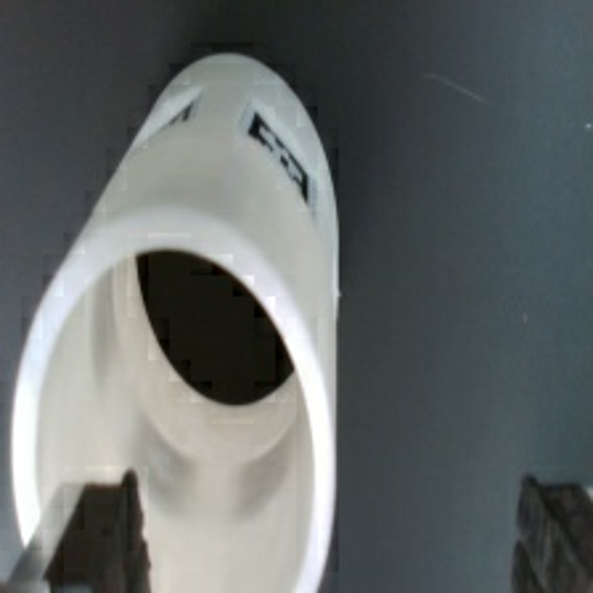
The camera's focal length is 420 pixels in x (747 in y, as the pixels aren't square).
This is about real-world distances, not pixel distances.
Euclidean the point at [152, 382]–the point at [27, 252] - 7 centimetres
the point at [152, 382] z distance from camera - 15 centimetres
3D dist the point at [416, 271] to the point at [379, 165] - 3 centimetres
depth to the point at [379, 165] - 17 centimetres
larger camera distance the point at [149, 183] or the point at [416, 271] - the point at [416, 271]
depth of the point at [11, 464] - 19 centimetres
